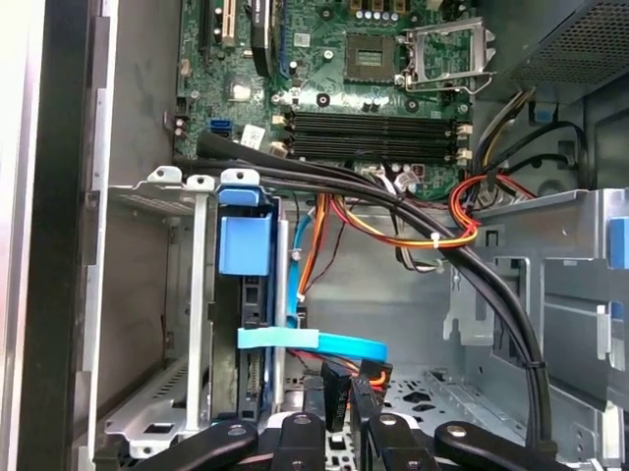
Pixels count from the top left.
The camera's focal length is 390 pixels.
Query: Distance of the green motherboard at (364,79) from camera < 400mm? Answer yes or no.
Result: yes
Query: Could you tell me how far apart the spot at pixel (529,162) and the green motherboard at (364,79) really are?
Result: approximately 161mm
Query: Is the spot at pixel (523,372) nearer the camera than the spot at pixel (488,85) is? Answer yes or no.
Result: yes
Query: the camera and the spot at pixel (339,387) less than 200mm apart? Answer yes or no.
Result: yes
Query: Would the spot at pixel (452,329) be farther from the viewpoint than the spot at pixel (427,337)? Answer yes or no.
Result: no
